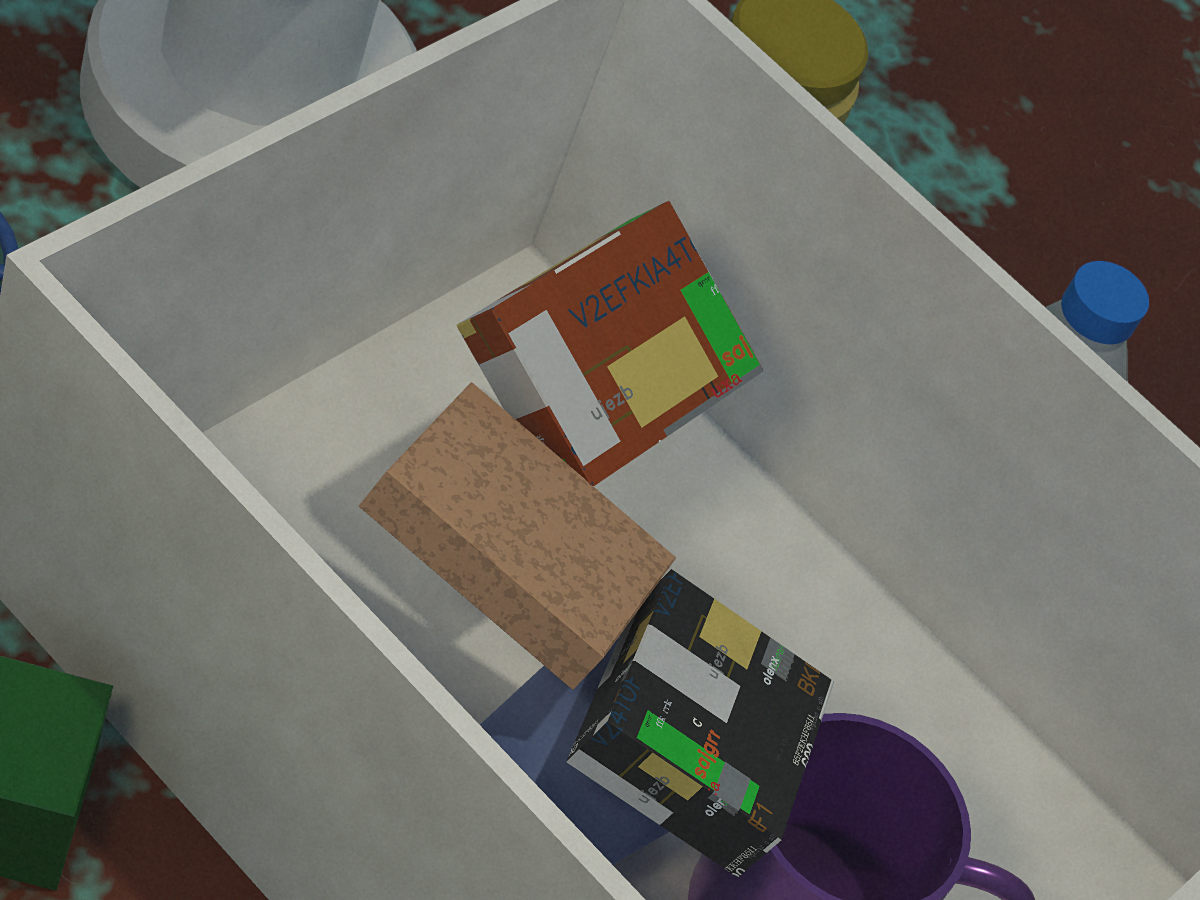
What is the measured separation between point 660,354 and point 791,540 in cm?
16.3

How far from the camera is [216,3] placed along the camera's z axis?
3.601 feet

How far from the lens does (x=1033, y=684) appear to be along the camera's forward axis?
42.83 inches

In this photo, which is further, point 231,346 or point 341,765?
point 231,346

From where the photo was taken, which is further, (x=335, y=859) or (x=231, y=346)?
(x=231, y=346)

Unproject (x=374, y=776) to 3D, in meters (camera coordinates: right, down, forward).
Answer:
(-0.071, 0.103, 0.875)

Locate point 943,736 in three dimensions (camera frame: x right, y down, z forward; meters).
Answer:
(0.134, 0.112, 1.086)

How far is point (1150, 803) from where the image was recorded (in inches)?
42.18

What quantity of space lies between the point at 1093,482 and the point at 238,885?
1.113 ft

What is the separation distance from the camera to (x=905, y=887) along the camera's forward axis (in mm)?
1012

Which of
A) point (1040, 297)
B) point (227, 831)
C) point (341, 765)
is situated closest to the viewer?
point (341, 765)

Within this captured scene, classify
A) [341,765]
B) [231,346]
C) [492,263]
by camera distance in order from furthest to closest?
1. [492,263]
2. [231,346]
3. [341,765]

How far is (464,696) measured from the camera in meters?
1.04

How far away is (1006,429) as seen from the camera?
103.4cm

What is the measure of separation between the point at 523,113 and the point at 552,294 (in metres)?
0.14

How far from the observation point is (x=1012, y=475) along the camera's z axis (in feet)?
3.42

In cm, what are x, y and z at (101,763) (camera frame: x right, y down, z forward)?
(-17.6, 11.1, 98.3)

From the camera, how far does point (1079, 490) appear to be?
3.352 feet

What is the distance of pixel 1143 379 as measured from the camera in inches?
48.74

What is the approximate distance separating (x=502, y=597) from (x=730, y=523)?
223mm

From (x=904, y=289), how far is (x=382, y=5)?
29.5 centimetres

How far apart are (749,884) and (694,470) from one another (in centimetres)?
22.5
